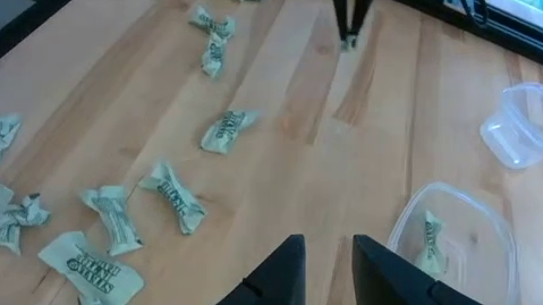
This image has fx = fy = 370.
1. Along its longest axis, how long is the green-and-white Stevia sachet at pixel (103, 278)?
6.1 cm, roughly.
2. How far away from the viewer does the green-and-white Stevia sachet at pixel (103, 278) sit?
Its depth is about 23.6 cm.
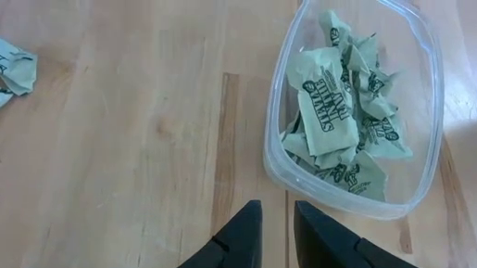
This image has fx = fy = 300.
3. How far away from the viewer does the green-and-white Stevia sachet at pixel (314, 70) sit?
Its depth is about 17.5 cm.
